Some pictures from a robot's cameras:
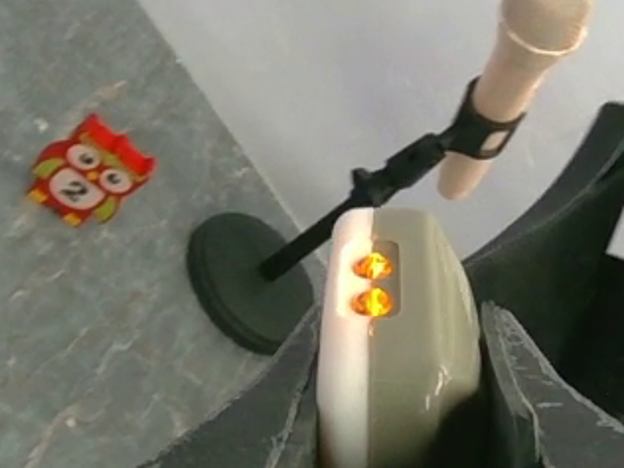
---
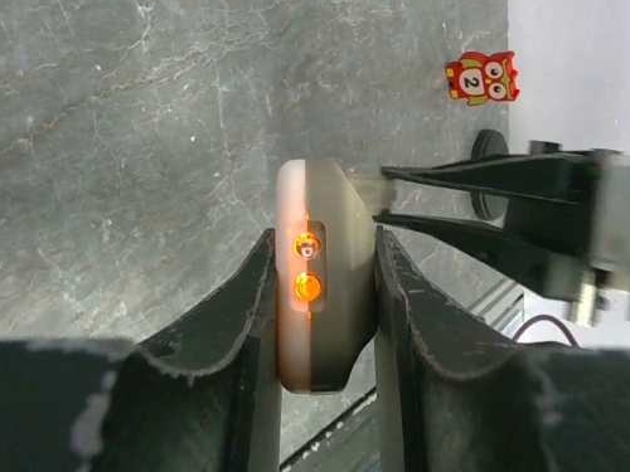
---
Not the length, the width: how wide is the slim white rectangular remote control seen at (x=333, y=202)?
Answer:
0.8 inches.
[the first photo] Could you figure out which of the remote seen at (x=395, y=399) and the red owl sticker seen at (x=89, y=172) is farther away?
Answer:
The red owl sticker.
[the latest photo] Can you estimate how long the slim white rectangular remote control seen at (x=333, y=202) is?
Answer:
1.8 inches.
